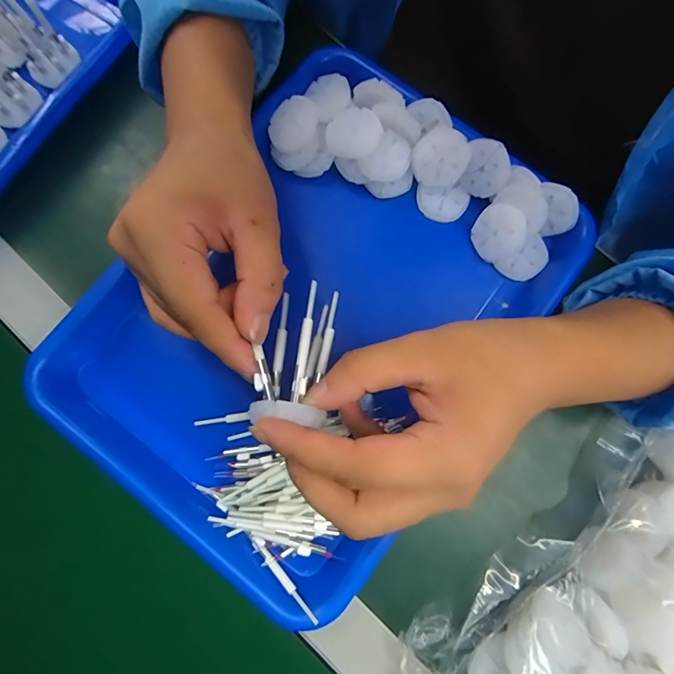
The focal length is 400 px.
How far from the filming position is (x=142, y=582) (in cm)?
68.5

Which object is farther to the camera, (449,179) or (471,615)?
(449,179)

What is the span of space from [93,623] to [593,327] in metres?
0.82

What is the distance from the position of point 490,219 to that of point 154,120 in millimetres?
272

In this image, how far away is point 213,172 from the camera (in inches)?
7.63

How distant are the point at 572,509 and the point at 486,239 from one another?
0.19 metres

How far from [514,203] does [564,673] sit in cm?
27.7

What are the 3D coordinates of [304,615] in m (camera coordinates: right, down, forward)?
(-0.019, 0.159, 0.230)

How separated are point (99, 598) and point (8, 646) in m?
0.12

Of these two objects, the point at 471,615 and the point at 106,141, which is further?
the point at 106,141

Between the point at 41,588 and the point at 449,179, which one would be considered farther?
the point at 41,588

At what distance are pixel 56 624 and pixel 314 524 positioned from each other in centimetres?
65.2

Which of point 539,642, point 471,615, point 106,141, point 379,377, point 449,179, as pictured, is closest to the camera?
point 379,377

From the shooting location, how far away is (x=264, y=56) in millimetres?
281

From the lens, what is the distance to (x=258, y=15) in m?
0.25

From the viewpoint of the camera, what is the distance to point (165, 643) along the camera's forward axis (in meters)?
0.65

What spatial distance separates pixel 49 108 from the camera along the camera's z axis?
0.29 metres

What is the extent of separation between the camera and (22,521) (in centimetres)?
63.3

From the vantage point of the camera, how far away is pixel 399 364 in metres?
0.18

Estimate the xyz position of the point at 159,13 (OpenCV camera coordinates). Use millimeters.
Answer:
(-101, -184, 229)

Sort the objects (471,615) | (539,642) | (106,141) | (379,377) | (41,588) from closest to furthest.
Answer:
1. (379,377)
2. (539,642)
3. (471,615)
4. (106,141)
5. (41,588)

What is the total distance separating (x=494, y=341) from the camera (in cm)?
20.3

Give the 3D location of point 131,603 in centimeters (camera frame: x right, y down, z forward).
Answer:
(-34.3, 44.3, 66.8)
